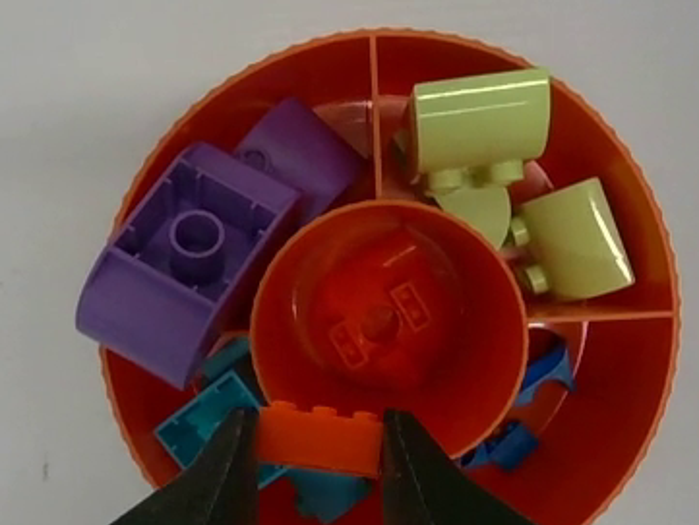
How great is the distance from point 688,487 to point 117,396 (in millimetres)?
217

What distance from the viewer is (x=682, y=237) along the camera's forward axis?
0.284 m

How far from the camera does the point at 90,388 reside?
0.951ft

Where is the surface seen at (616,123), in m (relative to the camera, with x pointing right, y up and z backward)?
(0.098, 0.051, -0.285)

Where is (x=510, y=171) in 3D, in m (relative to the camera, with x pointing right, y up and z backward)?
(0.041, 0.023, -0.199)

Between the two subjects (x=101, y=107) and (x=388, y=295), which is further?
(x=101, y=107)

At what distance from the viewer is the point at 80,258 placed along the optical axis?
0.288 m

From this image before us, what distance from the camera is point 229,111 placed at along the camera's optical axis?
20.6 cm

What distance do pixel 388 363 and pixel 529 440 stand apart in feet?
0.185

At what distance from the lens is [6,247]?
28.9 cm

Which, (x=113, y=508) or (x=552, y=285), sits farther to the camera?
(x=113, y=508)

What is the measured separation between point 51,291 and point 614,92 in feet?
0.733

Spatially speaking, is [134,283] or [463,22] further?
[463,22]

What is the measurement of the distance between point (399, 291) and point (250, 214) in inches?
2.54

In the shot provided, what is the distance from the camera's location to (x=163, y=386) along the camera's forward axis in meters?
0.215

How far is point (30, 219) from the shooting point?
288 mm

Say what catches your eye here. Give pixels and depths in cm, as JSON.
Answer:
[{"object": "orange-red brick", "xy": [318, 440], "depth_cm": 13.5}, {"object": "orange sectioned bowl", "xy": [622, 417], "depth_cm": 21.0}, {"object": "purple bricks", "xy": [188, 262], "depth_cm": 18.2}]

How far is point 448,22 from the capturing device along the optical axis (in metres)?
0.283
